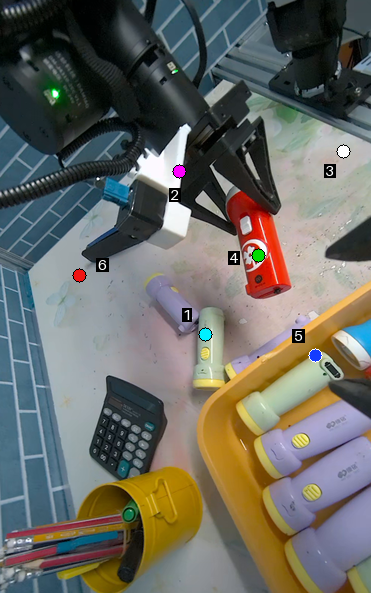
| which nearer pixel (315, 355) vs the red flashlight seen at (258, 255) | the red flashlight seen at (258, 255) |
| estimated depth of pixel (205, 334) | 36.2 cm |
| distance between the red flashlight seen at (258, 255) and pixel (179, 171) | 9.5 cm |
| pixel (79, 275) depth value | 63.7 cm |
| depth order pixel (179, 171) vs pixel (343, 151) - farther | pixel (343, 151) |
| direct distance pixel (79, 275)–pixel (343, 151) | 55.7 cm |
